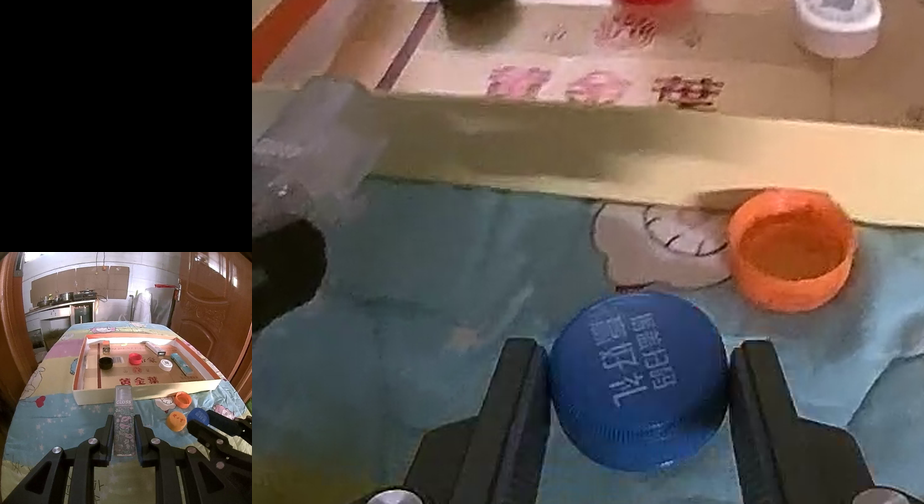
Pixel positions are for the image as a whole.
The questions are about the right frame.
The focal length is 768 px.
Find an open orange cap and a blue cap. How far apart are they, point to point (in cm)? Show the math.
Open orange cap: pixel (790, 248), depth ≈ 18.3 cm
Blue cap: pixel (642, 398), depth ≈ 11.3 cm
Gap in the image plane ≈ 3.9 cm
Depth gap = 18.3 - 11.3 = 7.0 cm
Total distance = √(gap in the image plane² + depth gap²) = √(3.9² + 7.0²) = 8.0 cm
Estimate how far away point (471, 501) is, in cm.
8.1
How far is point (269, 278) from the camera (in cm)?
13.4
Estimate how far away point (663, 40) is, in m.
0.255
